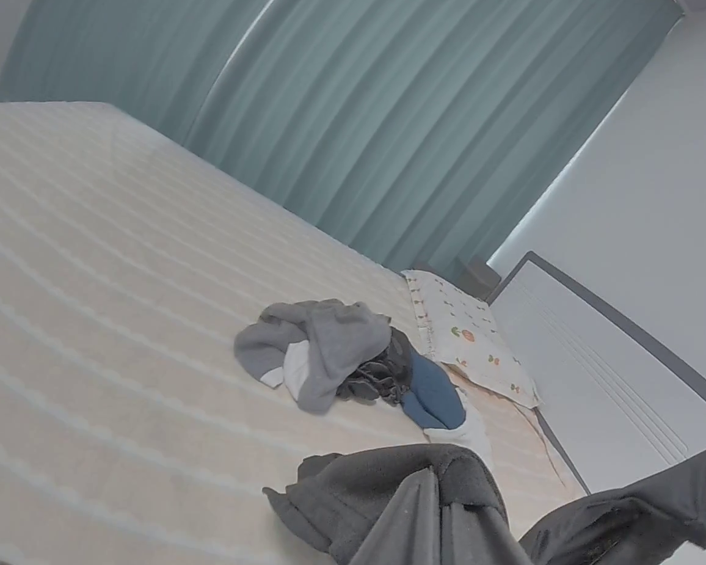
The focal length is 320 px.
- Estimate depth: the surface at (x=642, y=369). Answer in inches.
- 23.6 inches
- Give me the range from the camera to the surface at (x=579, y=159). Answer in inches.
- 54.4 inches
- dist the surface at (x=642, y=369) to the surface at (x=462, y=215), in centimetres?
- 120.0 centimetres
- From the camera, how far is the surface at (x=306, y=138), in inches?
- 58.7 inches
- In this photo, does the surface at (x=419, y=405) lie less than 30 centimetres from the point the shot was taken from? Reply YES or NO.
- NO
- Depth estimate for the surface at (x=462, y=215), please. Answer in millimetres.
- 1622 millimetres
